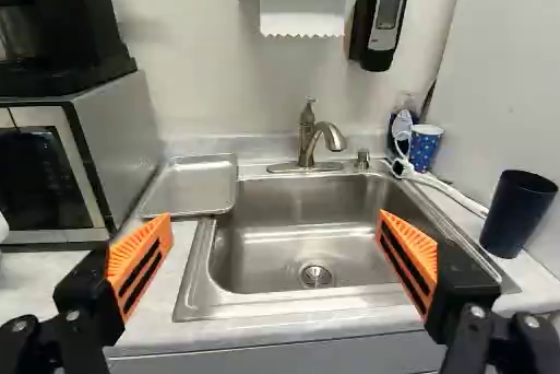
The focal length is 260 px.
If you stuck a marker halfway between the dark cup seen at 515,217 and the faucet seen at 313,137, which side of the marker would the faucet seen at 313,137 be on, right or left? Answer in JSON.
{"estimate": "left"}
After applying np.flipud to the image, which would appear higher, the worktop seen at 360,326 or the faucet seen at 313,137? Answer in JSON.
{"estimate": "the worktop"}
